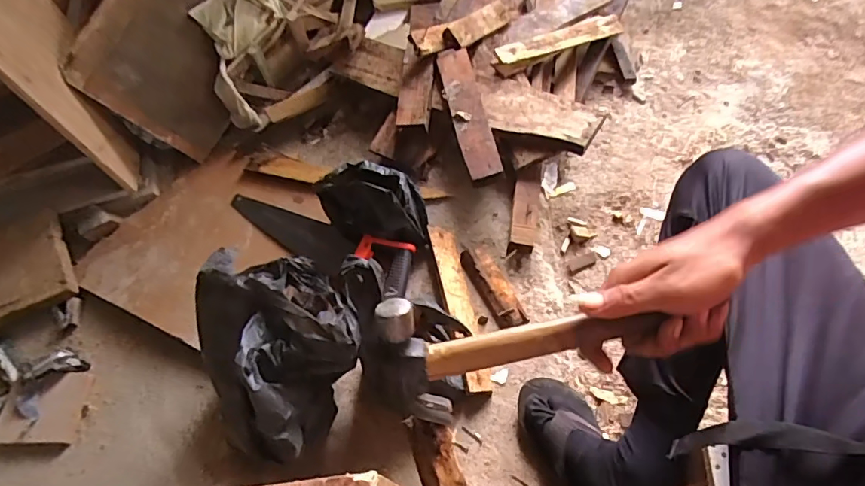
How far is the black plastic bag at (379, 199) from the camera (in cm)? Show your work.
Edges: (321, 204), (425, 204)
Real size ≈ 18.1 cm
Apparent size = 425 − 321 = 104 px
Focal length ≈ 500 px
Depth = focal length × real size ÷ apparent size = 500 × 18.1 ÷ 104 = 87.0 cm
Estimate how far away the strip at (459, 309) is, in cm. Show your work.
Edges: (436, 226), (483, 395)
Real size ≈ 28.8 cm
Apparent size = √((483 − 436)² + (395 − 226)²) = 175 px
Depth = focal length × real size ÷ apparent size = 500 × 28.8 ÷ 175 = 82.3 cm
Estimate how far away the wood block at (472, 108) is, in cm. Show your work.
Edges: (449, 49), (487, 178)
Real size ≈ 24.7 cm
Apparent size = √((487 − 449)² + (178 − 49)²) = 134 px
Depth = focal length × real size ÷ apparent size = 500 × 24.7 ÷ 134 = 92.2 cm
